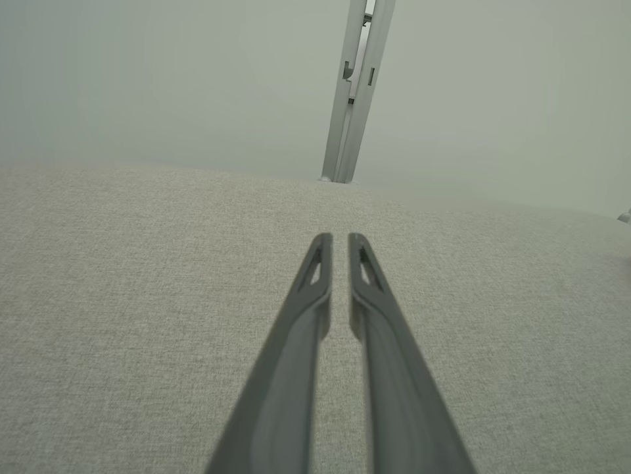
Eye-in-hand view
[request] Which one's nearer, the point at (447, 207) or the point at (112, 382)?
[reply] The point at (112, 382).
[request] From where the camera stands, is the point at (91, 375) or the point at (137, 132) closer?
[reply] The point at (91, 375).
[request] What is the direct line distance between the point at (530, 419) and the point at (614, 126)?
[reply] Approximately 96 centimeters.
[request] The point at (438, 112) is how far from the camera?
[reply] Approximately 72 centimeters.
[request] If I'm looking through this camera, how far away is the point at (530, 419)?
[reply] Approximately 20 centimeters.
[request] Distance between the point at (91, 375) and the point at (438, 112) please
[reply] Approximately 77 centimeters.
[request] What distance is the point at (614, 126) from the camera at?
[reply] Approximately 78 centimeters.
